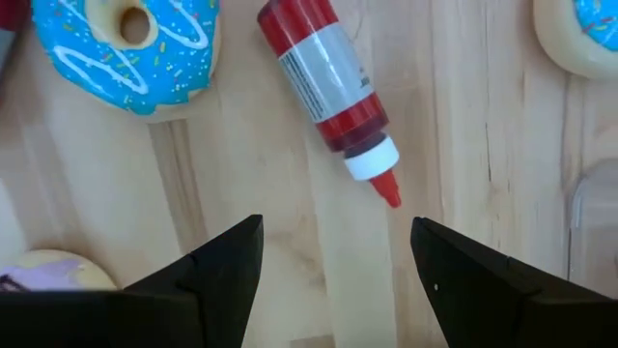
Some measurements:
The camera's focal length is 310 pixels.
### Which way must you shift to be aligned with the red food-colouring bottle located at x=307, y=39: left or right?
left

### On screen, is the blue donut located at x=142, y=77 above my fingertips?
yep

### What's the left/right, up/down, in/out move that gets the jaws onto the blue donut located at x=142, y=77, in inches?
3.5in left, 1.9in up, 2.2in forward

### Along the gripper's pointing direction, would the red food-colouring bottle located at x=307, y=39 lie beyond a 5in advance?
nope

